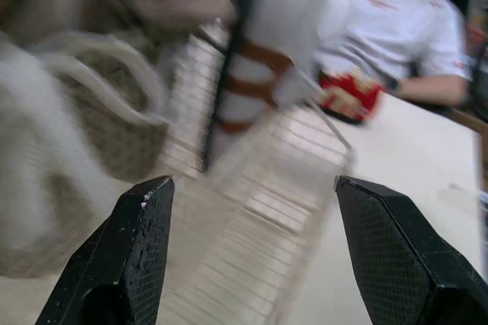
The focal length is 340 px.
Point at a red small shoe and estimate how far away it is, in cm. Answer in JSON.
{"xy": [352, 96], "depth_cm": 55.1}
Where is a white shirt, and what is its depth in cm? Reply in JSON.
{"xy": [397, 31], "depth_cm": 92.9}
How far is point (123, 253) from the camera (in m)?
0.063
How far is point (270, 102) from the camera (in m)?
0.210
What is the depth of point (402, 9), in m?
0.913
